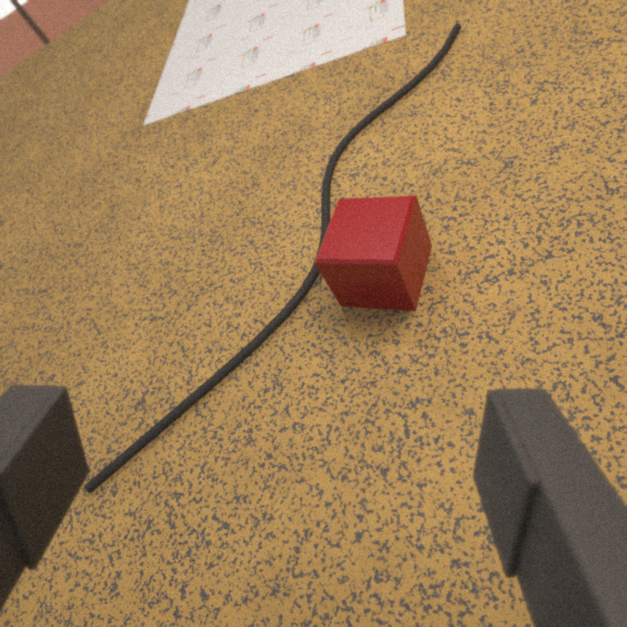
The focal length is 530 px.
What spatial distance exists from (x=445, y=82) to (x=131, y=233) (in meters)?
0.213

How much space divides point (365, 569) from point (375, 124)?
9.29 inches

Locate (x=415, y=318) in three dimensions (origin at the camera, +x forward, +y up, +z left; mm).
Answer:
(226, -2, -44)

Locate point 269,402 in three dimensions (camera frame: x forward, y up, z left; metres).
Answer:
(0.231, -0.039, 0.019)

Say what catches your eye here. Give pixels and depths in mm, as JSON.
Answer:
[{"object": "block", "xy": [375, 252], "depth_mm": 207}]

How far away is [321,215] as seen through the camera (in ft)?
0.910

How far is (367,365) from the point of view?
0.223 m

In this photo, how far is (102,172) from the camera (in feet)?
1.317

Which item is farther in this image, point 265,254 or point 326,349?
point 265,254

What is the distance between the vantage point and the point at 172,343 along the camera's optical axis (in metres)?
0.273

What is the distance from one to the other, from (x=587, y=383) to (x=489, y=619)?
8.4 cm

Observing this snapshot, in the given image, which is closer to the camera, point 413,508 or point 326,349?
point 413,508

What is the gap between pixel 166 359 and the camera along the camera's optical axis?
0.269 meters

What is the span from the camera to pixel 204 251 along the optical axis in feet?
0.999

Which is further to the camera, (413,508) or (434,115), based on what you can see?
(434,115)

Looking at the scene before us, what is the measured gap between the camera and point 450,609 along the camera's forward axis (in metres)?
0.164

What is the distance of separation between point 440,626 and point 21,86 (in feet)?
2.113

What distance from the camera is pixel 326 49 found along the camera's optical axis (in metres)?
0.376
